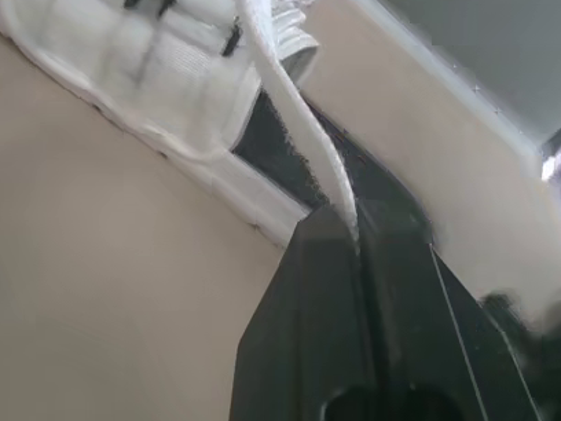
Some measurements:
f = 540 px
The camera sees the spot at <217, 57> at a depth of 0.196 m.
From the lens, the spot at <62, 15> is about 0.190 m away.
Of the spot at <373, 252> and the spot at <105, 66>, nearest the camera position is the spot at <373, 252>.
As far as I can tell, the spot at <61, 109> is 0.220 m from the camera.
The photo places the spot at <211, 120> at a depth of 0.200 m.
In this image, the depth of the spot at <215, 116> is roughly 0.199 m.
